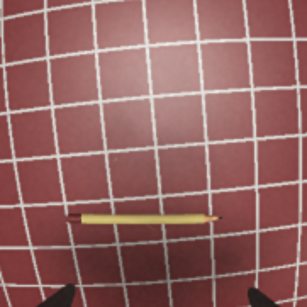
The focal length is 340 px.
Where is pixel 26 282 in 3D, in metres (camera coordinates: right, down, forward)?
(-0.108, 0.108, 0.261)

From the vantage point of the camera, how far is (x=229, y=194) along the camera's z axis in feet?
0.80

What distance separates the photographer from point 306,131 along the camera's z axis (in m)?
0.24

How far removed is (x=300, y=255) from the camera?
252 mm

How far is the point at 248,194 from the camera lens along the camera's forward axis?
24.4 centimetres

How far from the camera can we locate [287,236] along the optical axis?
9.82 inches

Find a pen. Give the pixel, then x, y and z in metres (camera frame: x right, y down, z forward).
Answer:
[139,217], at (-0.010, 0.046, 0.242)

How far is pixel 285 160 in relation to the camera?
23.9 centimetres

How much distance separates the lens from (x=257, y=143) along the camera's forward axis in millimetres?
238

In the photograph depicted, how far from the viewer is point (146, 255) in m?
0.25
